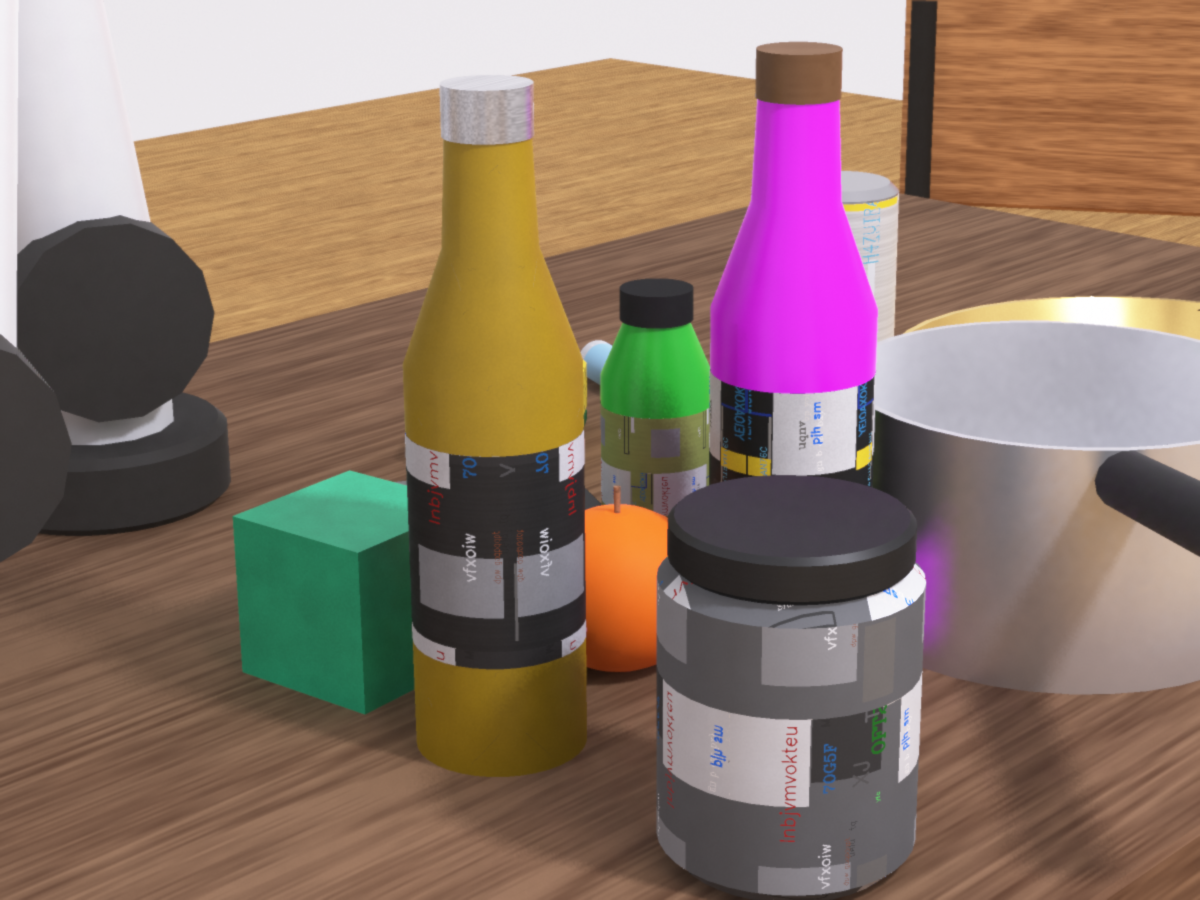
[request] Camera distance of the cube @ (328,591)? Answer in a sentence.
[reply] The image puts the cube @ (328,591) at a depth of 81.5 cm.
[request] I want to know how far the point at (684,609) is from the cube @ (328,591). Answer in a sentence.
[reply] distance from the point at (684,609) to the cube @ (328,591) is roughly 18.7 cm
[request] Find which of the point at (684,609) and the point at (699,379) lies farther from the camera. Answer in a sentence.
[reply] Checking the point at (684,609) against the point at (699,379), the farther from the camera turns out to be the point at (699,379).
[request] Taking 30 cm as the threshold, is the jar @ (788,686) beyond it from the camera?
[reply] Yes
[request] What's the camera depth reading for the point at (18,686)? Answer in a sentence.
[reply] Seen from the camera, the point at (18,686) lies at a depth of 84.5 cm.
